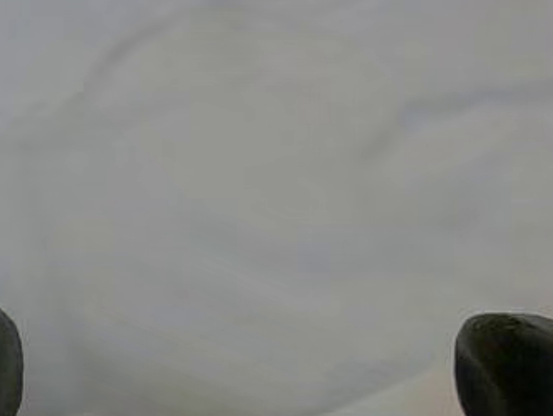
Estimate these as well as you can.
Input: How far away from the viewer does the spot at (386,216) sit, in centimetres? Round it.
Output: From the lens, the spot at (386,216) is about 23 centimetres away.
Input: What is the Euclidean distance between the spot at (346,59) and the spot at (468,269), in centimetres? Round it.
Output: In the real scene, the spot at (346,59) and the spot at (468,269) are separated by 9 centimetres, point to point.
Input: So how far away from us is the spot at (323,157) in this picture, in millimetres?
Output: The estimated depth of the spot at (323,157) from the camera is 235 millimetres.
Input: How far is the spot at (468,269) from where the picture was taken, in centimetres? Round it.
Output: In camera coordinates, the spot at (468,269) has a depth of 22 centimetres.
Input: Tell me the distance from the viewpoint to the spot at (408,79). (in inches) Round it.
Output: The estimated depth of the spot at (408,79) from the camera is 10 inches.
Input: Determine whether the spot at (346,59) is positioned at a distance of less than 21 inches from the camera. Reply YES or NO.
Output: YES
